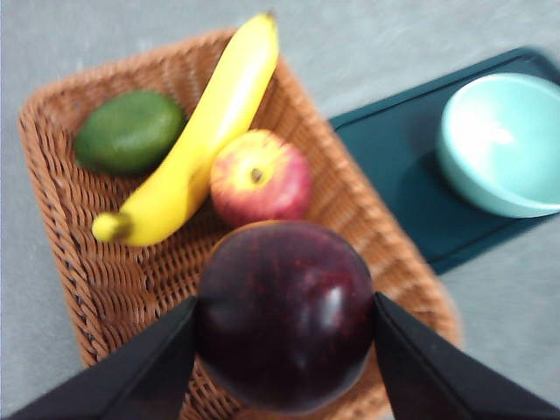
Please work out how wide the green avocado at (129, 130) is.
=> Something like 6.0 cm.
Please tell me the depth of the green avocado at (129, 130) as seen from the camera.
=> The depth is 28.4 cm.
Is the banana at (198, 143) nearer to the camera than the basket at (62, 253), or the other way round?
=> Should be the basket.
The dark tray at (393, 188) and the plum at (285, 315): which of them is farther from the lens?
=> Looks like the dark tray.
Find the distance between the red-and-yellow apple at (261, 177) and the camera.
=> That's 25.5 cm.
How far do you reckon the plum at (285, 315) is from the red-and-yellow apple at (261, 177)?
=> Looks like 16.3 cm.
